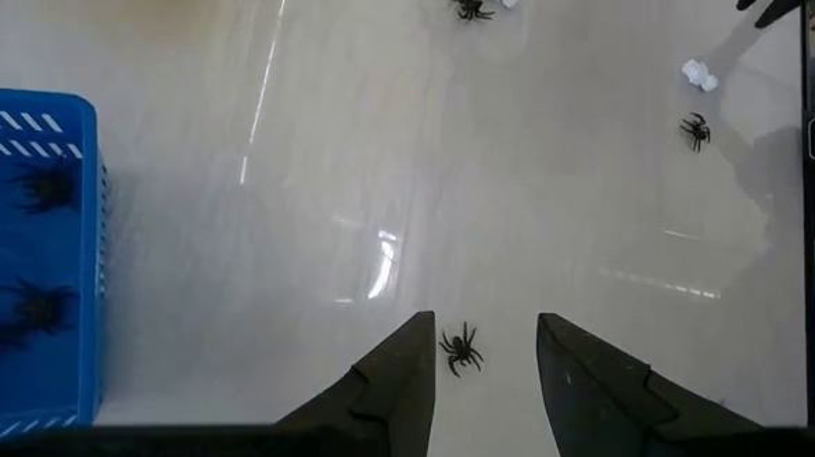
- In the image, to point at the black spider seen at <50, 184>, up or down for the end effector?
= up
- The gripper must shift which way to line up with the black spider seen at <50, 184>, left or right?
= left
- Do we move right or left to line up with the blue basket seen at <53, 240>?
= left
- Still short of the black spider seen at <50, 184> after the jaws advance 2 in straight ahead?
= yep
